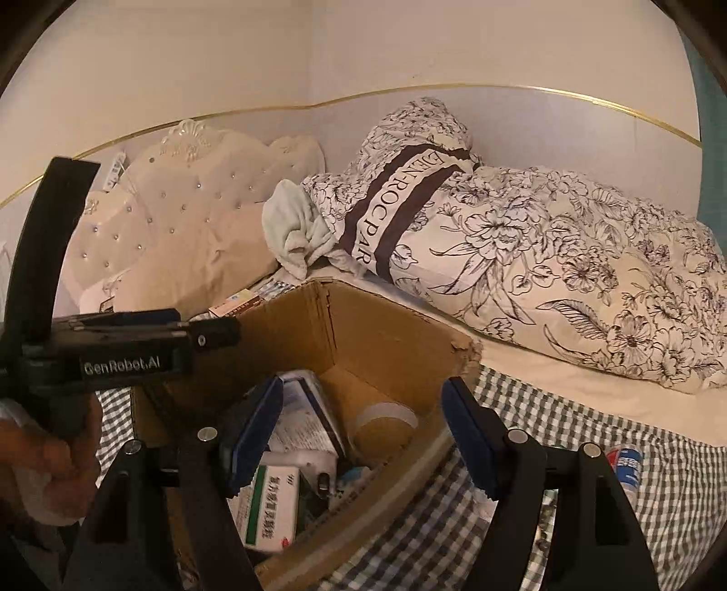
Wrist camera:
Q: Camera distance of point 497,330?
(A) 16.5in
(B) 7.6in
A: A
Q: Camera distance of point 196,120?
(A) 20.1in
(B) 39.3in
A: B
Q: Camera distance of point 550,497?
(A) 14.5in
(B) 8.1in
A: B
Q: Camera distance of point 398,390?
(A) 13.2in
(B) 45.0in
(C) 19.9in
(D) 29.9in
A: A
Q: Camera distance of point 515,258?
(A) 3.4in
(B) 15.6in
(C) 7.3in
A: B
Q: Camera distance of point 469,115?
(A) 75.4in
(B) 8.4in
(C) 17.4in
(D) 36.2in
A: D
